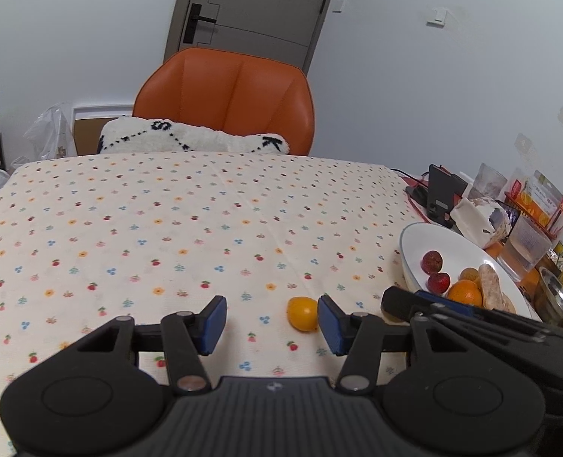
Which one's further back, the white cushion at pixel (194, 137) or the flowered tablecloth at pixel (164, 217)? white cushion
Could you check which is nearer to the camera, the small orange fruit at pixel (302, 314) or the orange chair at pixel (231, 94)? small orange fruit
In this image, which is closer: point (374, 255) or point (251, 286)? point (251, 286)
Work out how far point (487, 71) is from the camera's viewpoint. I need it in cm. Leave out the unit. 67.2
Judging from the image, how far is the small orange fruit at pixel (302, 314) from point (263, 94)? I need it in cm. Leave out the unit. 64.3
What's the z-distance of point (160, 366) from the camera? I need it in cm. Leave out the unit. 14.1
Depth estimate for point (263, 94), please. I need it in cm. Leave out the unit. 67.6
